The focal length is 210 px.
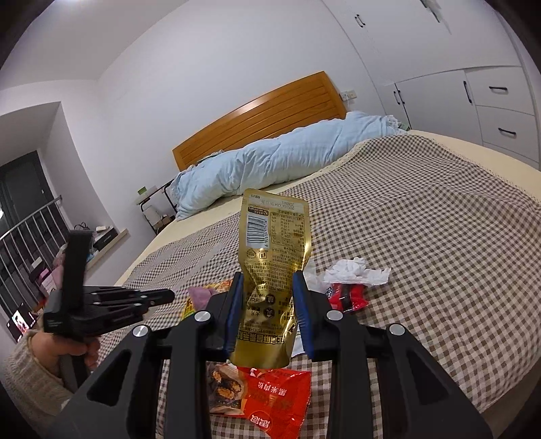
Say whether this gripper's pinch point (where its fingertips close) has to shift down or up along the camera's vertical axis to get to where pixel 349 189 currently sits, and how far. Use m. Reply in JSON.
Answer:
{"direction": "up", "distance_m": 0.134}

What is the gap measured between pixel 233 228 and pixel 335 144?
0.545 meters

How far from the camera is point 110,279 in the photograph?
1.393m

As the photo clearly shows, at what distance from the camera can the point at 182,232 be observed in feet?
3.667

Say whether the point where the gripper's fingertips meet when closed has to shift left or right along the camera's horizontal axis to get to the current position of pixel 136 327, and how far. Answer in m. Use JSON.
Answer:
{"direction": "left", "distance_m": 0.055}

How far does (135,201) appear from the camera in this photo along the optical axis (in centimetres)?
191.0

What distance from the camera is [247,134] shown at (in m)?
1.883

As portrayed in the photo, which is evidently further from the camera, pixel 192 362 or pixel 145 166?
pixel 145 166

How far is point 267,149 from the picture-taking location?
934 millimetres

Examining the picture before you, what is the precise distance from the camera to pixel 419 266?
0.241 meters

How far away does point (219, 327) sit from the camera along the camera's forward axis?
0.075 m

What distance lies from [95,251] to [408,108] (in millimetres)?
2941

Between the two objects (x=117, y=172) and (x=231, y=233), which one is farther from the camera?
(x=117, y=172)

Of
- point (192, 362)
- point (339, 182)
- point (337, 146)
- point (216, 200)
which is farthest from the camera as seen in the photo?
point (216, 200)

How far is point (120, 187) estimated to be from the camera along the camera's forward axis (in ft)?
5.886

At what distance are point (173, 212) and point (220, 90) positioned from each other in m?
1.386

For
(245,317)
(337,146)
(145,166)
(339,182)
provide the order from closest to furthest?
1. (245,317)
2. (339,182)
3. (337,146)
4. (145,166)

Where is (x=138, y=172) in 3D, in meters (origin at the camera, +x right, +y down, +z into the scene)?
(-1.574, -0.620, 2.111)

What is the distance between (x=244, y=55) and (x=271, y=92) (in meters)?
0.530

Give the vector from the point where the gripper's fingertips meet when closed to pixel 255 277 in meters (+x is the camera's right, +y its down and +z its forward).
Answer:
(-0.009, -0.003, -0.004)

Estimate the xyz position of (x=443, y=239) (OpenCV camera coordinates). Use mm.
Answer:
(281, 26, 248)

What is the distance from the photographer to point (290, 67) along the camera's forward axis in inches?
63.14

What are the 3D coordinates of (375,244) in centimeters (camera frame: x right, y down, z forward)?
(18.7, 3.8, 33.1)

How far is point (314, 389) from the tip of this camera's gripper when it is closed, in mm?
158

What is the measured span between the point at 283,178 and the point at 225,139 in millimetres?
1280

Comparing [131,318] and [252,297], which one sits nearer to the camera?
[252,297]

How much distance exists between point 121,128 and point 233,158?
6.370ft
